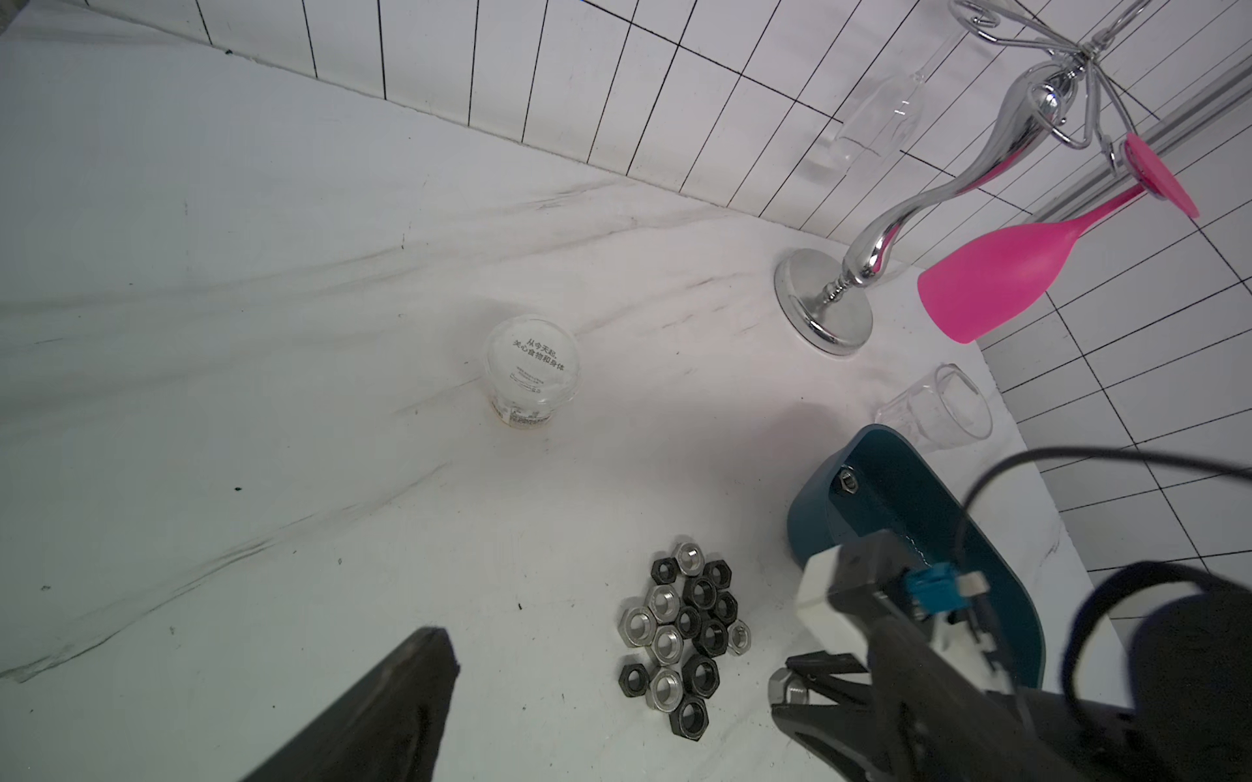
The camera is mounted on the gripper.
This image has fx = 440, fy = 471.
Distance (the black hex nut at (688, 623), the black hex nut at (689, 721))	6 cm
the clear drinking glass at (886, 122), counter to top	20 cm
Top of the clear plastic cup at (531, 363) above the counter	6 cm
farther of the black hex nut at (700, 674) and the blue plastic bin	the blue plastic bin
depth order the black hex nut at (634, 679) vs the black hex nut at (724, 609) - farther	the black hex nut at (724, 609)
